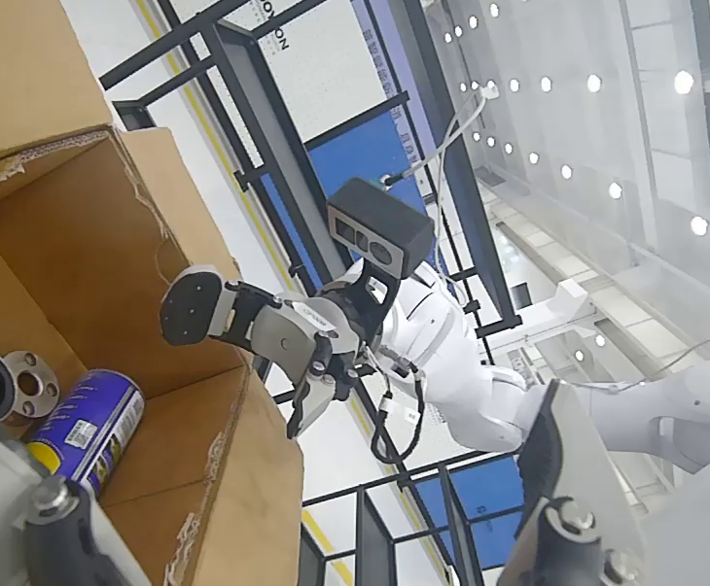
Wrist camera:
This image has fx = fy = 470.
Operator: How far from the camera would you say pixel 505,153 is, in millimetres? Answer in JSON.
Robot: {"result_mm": 6477}
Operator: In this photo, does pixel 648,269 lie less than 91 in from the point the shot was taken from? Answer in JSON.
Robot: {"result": false}
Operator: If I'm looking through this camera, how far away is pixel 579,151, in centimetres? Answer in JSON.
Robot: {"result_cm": 584.4}
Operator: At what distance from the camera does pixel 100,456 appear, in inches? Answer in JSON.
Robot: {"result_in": 12.2}
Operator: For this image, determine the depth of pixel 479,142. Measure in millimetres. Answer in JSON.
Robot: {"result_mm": 6553}
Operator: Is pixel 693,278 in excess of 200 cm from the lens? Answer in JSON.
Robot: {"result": true}
